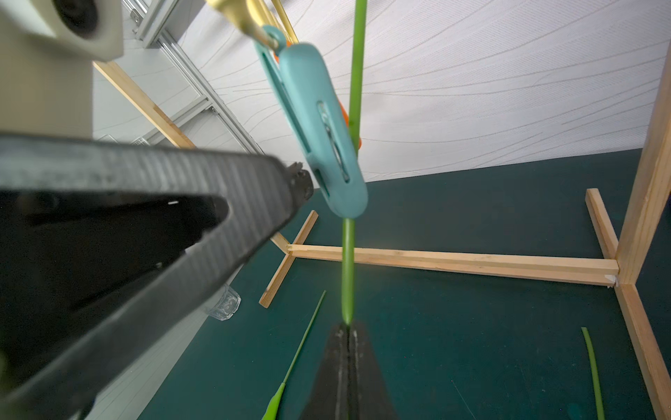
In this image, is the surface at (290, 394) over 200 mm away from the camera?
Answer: yep
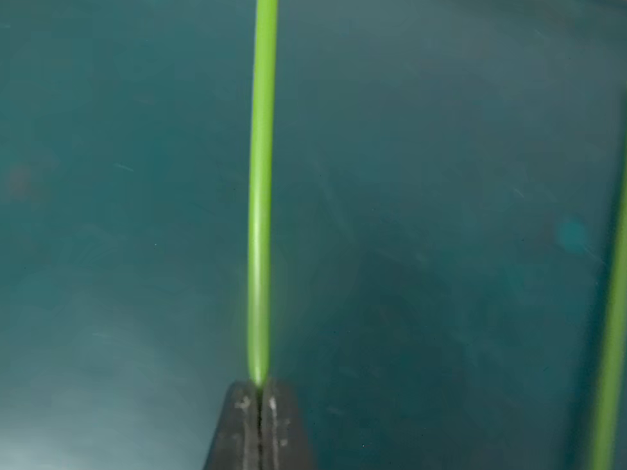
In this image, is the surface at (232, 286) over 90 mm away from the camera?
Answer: yep
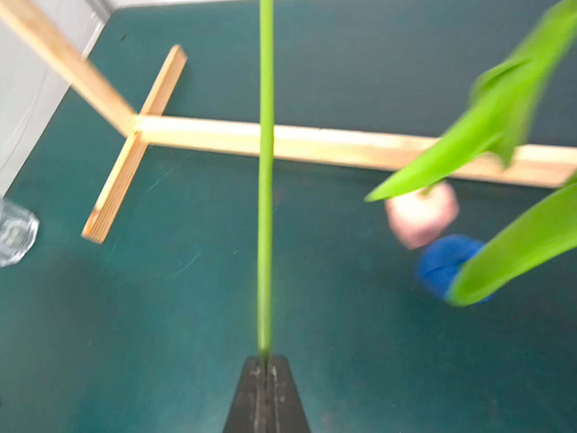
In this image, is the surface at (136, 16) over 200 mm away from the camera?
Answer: yep
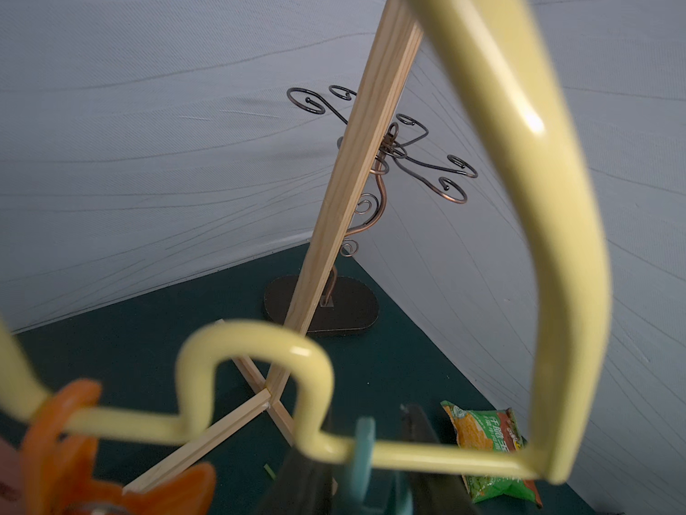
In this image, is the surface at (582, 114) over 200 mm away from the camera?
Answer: yep
